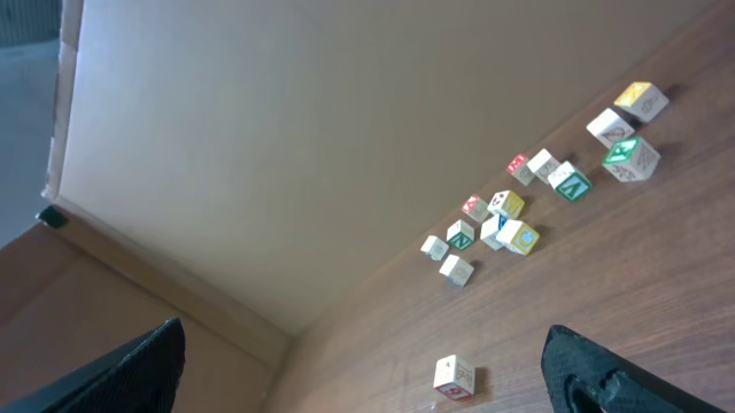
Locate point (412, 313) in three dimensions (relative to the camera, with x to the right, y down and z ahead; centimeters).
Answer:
(7.7, 16.9, 58.4)

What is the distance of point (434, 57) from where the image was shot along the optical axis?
555 millimetres

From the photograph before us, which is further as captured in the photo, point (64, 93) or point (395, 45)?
point (64, 93)

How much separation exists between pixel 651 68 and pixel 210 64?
0.662 m

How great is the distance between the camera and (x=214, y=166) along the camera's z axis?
802mm

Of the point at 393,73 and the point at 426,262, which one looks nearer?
the point at 393,73

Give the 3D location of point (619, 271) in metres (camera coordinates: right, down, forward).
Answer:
(0.219, 0.056, 0.316)

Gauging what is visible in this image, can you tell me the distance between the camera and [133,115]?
2.538 ft

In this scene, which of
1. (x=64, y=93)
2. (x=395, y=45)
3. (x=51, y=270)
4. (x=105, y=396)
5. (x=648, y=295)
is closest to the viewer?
(x=105, y=396)

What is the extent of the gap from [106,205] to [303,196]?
1.952ft

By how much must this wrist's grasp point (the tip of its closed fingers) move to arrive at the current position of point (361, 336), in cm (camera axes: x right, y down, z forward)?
(-0.4, 21.1, 60.3)

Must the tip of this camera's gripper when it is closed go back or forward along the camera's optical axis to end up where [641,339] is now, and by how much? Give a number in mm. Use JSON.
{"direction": "forward", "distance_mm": 172}

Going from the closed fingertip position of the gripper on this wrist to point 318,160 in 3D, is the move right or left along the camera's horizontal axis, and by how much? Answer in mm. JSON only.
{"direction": "left", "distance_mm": 87}

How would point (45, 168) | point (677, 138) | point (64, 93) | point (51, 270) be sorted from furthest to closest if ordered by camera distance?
1. point (45, 168)
2. point (51, 270)
3. point (64, 93)
4. point (677, 138)

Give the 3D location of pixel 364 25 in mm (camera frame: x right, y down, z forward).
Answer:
(1, -269, 553)

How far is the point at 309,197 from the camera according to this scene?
78.7 centimetres

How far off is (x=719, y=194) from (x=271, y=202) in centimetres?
71.9

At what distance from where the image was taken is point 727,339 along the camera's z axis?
0.225m

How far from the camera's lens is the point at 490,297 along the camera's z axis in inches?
17.45

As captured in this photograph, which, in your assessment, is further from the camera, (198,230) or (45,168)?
(45,168)

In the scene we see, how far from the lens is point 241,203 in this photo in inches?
33.46

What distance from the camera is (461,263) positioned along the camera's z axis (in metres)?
0.507

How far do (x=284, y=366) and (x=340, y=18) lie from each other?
87.2 centimetres

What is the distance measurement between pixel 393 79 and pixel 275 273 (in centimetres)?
59.8

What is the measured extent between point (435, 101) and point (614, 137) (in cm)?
26.2

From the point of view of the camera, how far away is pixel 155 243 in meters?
1.033

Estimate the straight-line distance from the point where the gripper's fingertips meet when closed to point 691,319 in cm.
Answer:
27.1
